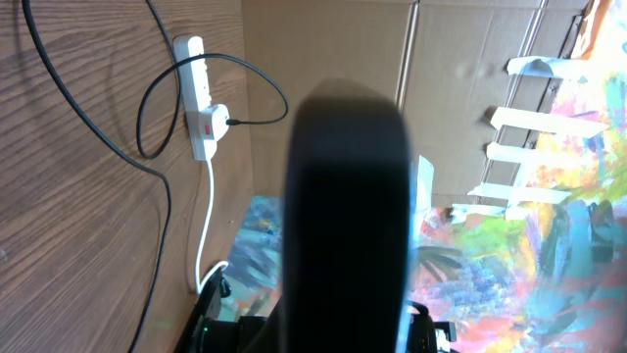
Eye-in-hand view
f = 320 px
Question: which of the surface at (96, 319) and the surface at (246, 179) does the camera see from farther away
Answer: the surface at (246, 179)

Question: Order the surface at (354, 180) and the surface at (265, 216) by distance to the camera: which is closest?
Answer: the surface at (354, 180)

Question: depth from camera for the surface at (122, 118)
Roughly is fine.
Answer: ~0.36 m

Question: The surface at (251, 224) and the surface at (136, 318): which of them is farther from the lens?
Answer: the surface at (251, 224)

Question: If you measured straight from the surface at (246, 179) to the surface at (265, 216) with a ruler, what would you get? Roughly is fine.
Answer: ~0.21 m

